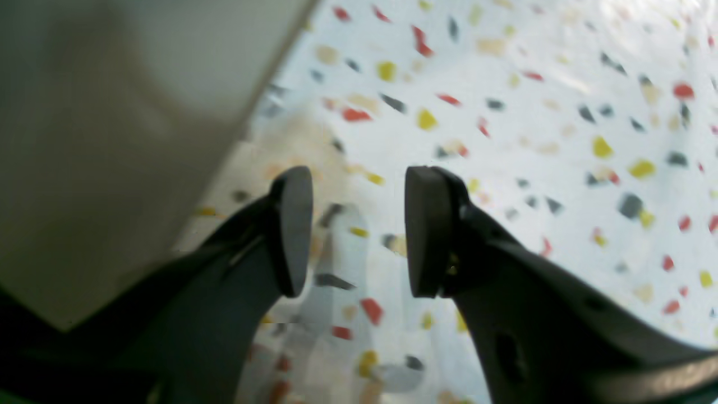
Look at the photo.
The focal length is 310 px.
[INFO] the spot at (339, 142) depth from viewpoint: 0.167 meters
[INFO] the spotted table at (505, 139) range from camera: 0.170 meters
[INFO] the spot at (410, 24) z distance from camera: 0.179 meters
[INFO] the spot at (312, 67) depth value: 0.172 meters
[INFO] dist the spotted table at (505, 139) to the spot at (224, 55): 0.166 meters
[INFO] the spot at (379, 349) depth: 0.153 meters
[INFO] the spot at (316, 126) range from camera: 0.167 meters
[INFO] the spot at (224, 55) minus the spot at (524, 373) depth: 0.109 meters
